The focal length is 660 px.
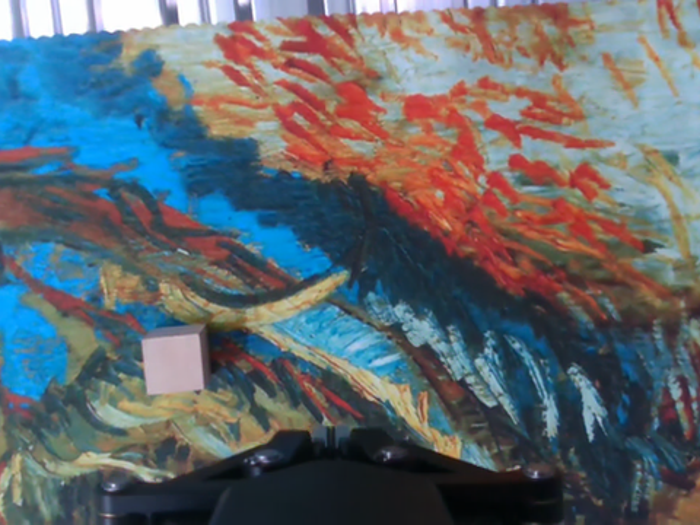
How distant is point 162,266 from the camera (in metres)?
0.364

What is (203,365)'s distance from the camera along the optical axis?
1.138 ft

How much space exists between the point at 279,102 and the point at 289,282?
0.326ft

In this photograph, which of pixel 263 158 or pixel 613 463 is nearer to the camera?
pixel 263 158

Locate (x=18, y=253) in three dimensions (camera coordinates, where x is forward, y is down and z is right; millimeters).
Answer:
(358, -5, -181)

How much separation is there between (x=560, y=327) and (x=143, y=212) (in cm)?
24.5

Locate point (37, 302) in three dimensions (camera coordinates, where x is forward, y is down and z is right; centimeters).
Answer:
(36.2, 2.2, -17.2)

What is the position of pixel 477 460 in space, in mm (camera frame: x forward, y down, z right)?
(390, 116, 75)

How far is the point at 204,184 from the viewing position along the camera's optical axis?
1.185ft

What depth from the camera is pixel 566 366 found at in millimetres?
387

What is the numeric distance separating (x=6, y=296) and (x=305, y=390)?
17.2 cm

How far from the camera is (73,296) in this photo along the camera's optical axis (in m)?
0.362

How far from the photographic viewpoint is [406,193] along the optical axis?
37.0 cm

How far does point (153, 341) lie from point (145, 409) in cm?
5.2

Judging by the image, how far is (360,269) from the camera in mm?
373

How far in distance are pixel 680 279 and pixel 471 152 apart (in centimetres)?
14.4

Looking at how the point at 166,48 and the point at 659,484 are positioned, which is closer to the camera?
the point at 166,48

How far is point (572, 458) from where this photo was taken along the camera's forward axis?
393 millimetres

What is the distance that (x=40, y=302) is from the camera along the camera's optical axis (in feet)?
1.187

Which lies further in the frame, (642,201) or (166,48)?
(642,201)

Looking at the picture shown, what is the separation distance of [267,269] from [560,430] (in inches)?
7.72
